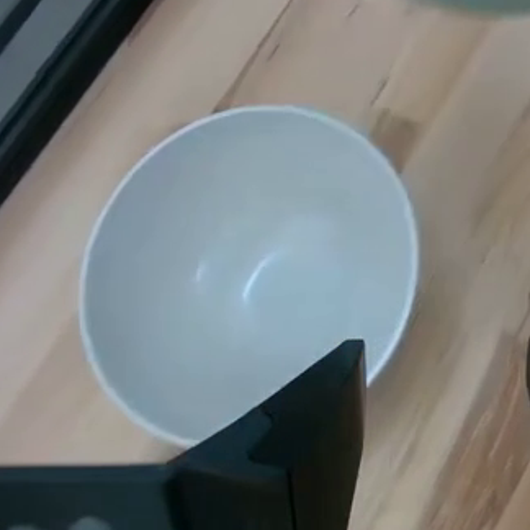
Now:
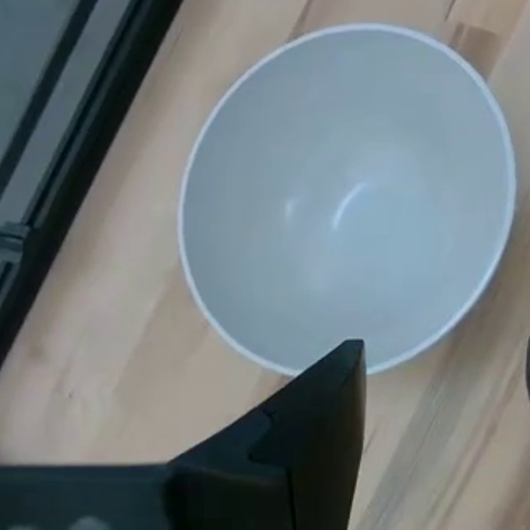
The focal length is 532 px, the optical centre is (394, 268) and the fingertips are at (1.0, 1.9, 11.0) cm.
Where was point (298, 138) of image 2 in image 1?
[214, 206]
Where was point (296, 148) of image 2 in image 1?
[211, 216]
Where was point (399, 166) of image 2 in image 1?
[312, 241]
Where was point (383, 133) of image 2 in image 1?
[299, 209]
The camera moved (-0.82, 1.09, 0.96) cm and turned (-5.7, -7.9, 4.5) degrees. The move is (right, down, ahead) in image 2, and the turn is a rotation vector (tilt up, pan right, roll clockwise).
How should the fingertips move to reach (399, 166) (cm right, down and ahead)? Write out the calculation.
In image 1: (312, 241)
Lens distortion: small, but the parallax is too slight for a reliable depth
Estimated depth ≈ 27.6 cm
Right of the camera = (x - centre x) · depth / focal length = (399 - 394) · 27.6 / 532 = 0.3 cm
Down from the camera = (y - centre y) · depth / focal length = (166 - 268) · 27.6 / 532 = -5.3 cm
From the fingertips = (right, down, depth) - fingertips = (0.3, -5.3, 27.6) - (1.0, 1.9, 11.0) = (-0.7, -7.2, 16.6) cm
If I closed now, would that point be between the fingertips? no
